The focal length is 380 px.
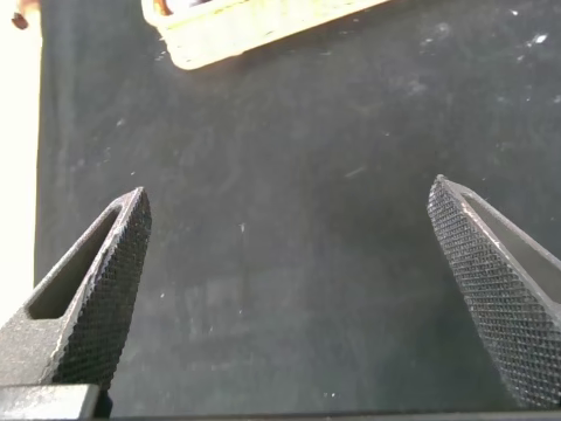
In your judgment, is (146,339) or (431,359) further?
(146,339)

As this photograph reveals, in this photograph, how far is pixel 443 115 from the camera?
345mm

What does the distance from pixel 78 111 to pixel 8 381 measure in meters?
0.43

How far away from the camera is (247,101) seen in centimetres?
39.0

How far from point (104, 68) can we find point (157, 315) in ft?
1.00

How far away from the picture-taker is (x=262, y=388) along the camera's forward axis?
29.0 cm

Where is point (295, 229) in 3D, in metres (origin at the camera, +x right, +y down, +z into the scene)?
(0.012, 0.017, 0.333)

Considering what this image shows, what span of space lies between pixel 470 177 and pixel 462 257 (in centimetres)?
24.4

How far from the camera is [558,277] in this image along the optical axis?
0.273 ft

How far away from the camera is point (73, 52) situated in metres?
0.46

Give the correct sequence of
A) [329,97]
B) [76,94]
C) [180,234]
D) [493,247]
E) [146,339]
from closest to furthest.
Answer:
[493,247], [146,339], [180,234], [329,97], [76,94]

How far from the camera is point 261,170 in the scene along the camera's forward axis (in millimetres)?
360

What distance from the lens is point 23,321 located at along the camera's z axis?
72 millimetres

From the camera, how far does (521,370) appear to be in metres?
0.09

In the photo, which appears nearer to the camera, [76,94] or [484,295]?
[484,295]

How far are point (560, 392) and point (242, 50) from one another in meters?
0.41

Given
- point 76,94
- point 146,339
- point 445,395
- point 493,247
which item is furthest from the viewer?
point 76,94

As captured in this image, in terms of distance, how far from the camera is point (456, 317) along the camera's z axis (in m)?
0.29

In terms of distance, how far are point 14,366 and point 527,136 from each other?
0.38m

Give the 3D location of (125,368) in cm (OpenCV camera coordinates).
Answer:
(-13.2, 13.5, 31.4)

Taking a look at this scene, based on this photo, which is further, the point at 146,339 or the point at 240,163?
the point at 240,163

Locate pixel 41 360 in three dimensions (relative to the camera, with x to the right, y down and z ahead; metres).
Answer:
(-0.043, 0.027, 0.064)

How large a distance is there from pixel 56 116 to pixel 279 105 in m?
0.27
